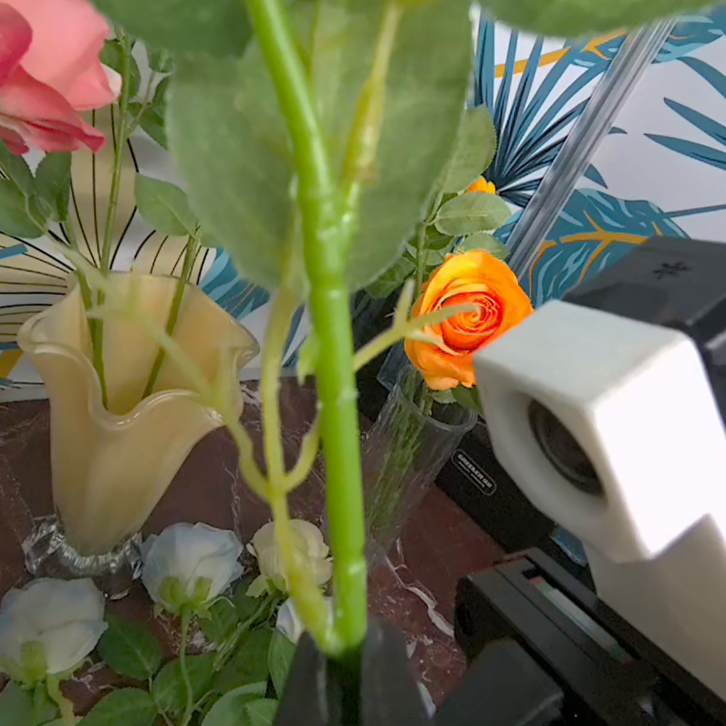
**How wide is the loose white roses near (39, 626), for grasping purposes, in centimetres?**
6.8 centimetres.

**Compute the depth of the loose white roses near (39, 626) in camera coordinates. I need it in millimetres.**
409 millimetres.

